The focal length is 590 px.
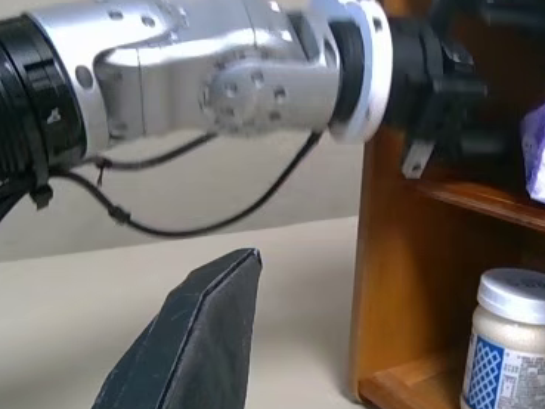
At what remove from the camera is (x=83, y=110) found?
0.225 meters

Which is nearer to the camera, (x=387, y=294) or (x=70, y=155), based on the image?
(x=70, y=155)

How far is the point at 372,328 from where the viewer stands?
37.4 centimetres

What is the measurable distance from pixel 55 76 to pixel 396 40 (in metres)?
0.146

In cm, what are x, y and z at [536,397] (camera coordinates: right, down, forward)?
(14.5, 10.6, 29.9)

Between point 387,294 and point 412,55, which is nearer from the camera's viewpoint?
point 412,55

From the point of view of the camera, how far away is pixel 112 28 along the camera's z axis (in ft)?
0.741

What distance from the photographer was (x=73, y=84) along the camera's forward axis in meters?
0.220

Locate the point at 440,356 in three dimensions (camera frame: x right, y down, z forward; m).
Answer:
(0.123, 0.111, 0.408)

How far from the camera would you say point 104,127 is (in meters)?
0.233

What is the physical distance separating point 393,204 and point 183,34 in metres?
0.178

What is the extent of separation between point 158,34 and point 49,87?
0.044 m

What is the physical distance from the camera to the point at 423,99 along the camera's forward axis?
0.886ft

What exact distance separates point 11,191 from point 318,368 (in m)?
0.277

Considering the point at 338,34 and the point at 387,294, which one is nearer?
the point at 338,34

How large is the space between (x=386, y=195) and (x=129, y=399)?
29.4 cm

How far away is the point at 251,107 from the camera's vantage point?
245 mm

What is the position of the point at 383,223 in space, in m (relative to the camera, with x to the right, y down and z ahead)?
(0.070, 0.012, 0.356)

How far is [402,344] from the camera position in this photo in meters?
0.392

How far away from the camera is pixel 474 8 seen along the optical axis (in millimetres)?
288
